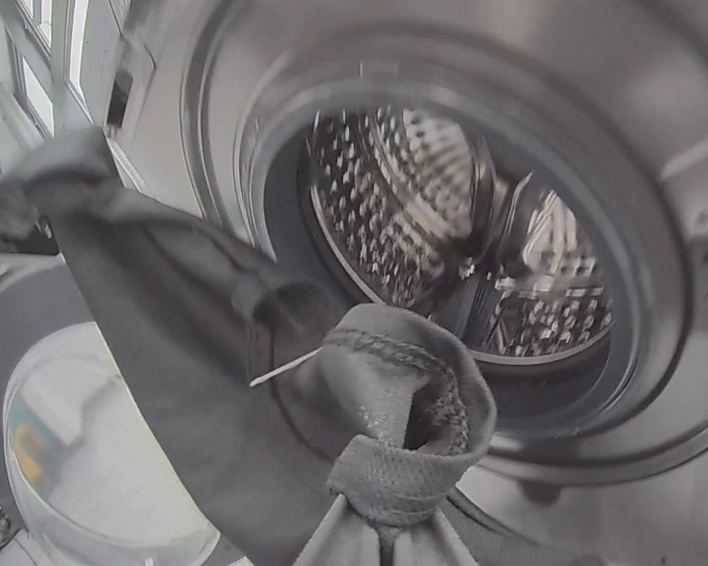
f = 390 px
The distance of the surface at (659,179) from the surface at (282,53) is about 20 centimeters.
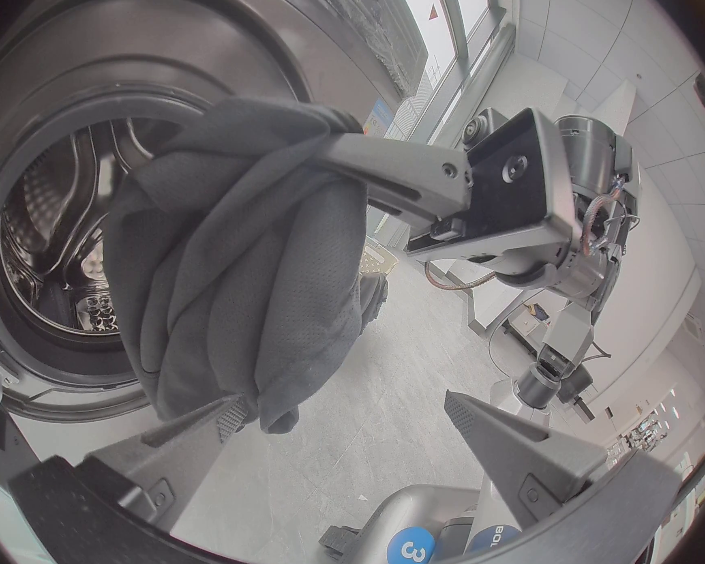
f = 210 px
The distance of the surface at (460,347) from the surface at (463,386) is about 39 centimeters.
